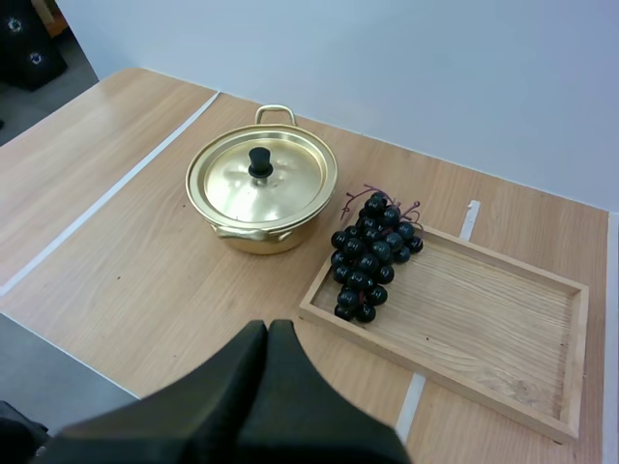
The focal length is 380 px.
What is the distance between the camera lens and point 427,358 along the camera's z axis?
14.21 inches

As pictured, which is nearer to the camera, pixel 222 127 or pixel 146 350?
pixel 146 350

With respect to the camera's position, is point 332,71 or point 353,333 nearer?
point 353,333

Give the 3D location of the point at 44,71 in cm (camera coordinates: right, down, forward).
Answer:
(-128.6, -79.3, 178.2)

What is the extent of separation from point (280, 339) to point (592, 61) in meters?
0.433

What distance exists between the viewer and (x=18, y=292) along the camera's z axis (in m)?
0.403

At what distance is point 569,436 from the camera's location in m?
0.309

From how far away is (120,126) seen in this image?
0.552 metres

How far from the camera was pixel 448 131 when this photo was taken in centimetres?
50.3

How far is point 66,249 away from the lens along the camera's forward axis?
17.09 inches

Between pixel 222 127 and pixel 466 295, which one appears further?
pixel 222 127

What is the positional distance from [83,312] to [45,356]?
0.848m

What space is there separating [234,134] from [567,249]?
1.369 ft

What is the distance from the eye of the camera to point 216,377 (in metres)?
0.076

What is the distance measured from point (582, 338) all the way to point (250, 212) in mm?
347

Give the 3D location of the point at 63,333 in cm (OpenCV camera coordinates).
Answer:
(-25.4, 10.0, 38.0)

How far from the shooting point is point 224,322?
388 millimetres

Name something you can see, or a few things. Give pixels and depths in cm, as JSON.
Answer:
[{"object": "tray", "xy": [484, 320], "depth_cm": 38.3}]
